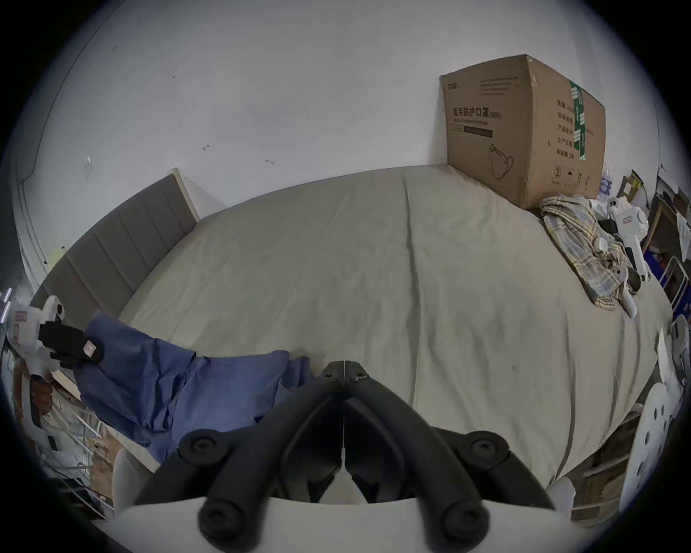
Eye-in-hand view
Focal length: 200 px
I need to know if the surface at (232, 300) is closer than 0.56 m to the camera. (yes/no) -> yes
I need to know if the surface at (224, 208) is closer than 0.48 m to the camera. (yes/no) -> no
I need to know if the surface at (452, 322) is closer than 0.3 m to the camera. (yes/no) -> yes
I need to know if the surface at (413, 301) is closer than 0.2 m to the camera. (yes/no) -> no
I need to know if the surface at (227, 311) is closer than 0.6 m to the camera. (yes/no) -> yes
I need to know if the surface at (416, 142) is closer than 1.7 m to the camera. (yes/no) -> yes
